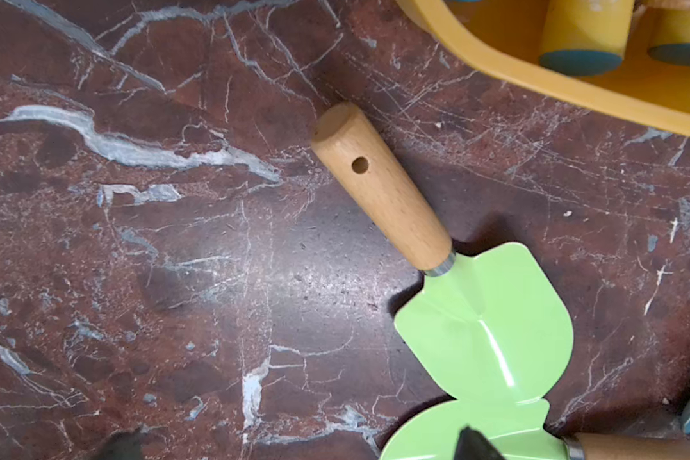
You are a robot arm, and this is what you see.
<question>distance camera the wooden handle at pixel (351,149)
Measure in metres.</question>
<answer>0.154 m</answer>
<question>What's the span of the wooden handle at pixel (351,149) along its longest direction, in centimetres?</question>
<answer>8.1 cm</answer>
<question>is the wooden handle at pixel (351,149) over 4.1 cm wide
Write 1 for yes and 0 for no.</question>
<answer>0</answer>
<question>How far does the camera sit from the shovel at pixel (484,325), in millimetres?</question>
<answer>215 mm</answer>
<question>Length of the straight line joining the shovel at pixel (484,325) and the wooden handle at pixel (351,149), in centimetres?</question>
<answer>12.1 cm</answer>
